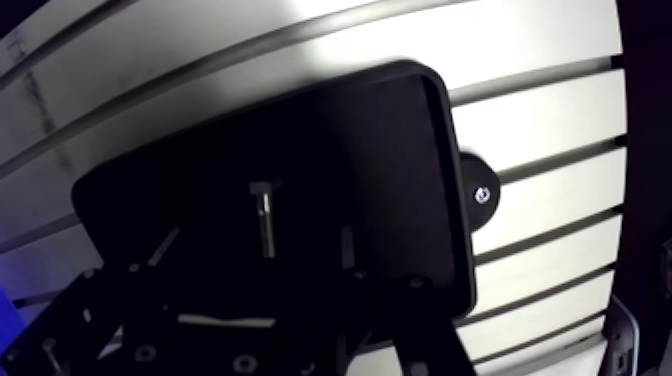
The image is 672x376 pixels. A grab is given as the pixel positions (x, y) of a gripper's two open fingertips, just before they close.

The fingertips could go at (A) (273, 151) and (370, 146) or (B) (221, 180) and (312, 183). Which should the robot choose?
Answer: B

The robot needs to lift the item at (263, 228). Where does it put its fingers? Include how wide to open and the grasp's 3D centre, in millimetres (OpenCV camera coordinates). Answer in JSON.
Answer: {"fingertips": [[242, 203], [291, 207]], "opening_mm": 24, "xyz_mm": [-32, 3, 187]}

